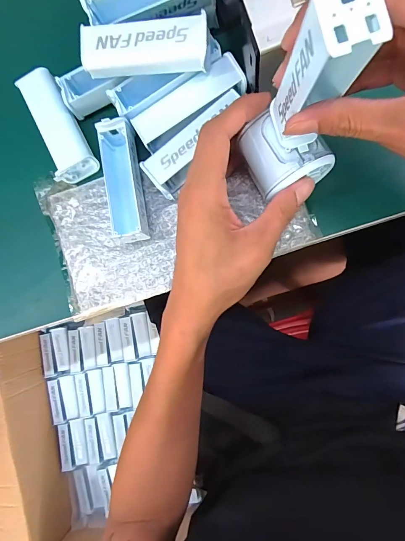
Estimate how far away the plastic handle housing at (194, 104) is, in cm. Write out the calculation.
Endpoints: (138, 136), (241, 69)
Real size ≈ 10.6 cm
Size in pixels = sqrt((241 - 138)^2 + (136 - 69)^2) = 123 px
Focal length ≈ 320 px
Depth = focal length * real size / size in pixels = 320 * 10.6 / 123 = 27.6 cm
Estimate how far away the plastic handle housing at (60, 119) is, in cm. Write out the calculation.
Endpoints: (25, 75), (82, 181)
Real size ≈ 11.1 cm
Size in pixels = sqrt((82 - 25)^2 + (181 - 75)^2) = 120 px
Depth = focal length * real size / size in pixels = 320 * 11.1 / 120 = 29.6 cm
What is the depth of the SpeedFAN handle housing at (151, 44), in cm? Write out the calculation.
Endpoints: (80, 50), (207, 41)
Real size ≈ 10.2 cm
Size in pixels = sqrt((207 - 80)^2 + (50 - 41)^2) = 127 px
Depth = focal length * real size / size in pixels = 320 * 10.2 / 127 = 25.7 cm
